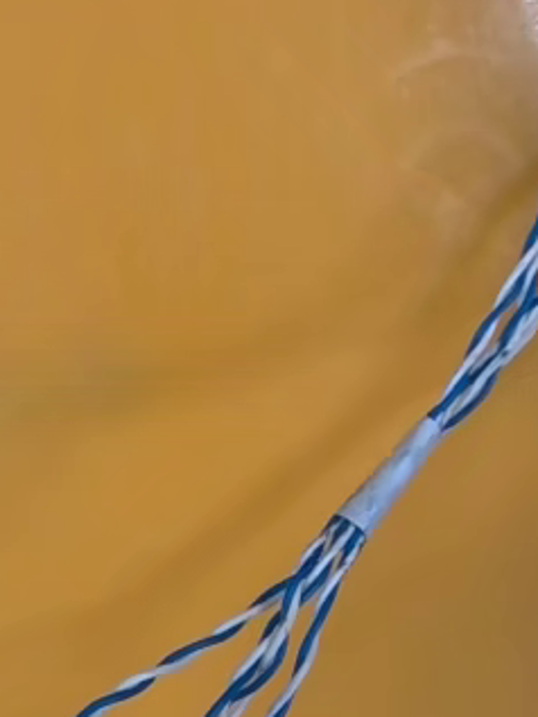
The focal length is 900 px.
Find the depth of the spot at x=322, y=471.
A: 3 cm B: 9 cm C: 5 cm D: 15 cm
D
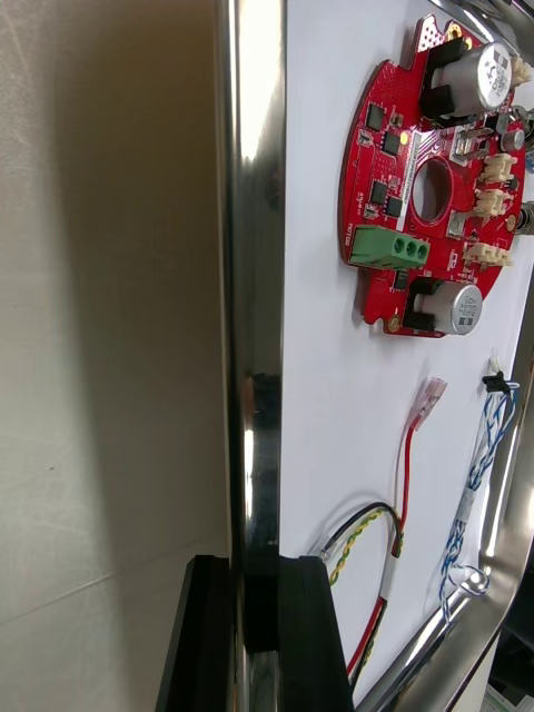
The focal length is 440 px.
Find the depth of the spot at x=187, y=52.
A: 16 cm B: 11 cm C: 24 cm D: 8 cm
B
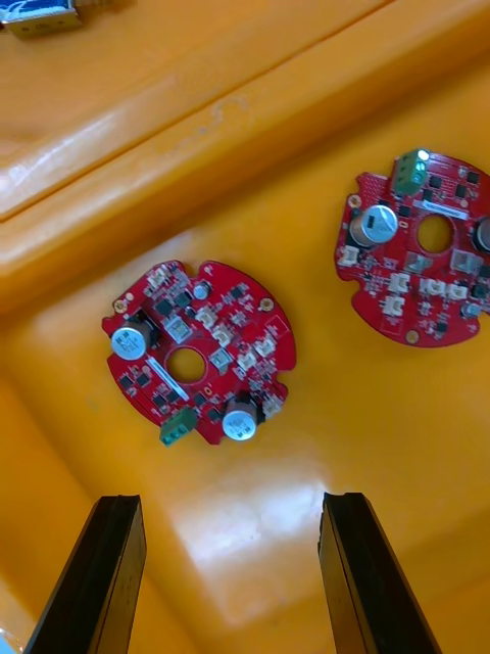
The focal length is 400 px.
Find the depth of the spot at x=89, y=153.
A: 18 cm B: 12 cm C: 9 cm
B
